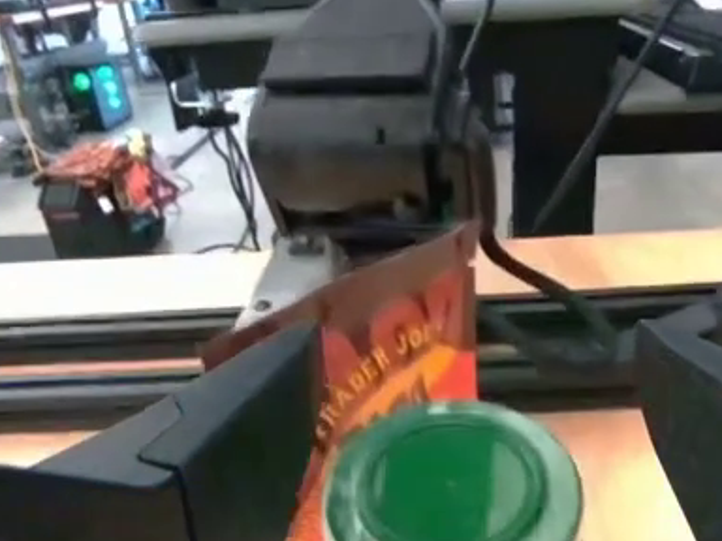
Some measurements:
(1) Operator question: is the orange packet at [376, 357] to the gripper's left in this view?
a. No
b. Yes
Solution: b. Yes
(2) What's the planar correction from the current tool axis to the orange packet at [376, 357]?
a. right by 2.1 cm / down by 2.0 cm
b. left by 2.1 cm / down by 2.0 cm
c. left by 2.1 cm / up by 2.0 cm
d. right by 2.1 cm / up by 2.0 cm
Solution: b. left by 2.1 cm / down by 2.0 cm
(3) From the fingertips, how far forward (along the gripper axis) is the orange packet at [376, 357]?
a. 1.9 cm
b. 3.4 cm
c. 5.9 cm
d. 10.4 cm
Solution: b. 3.4 cm
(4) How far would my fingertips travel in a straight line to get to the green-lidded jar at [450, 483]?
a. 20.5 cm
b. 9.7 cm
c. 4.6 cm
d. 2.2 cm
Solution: d. 2.2 cm
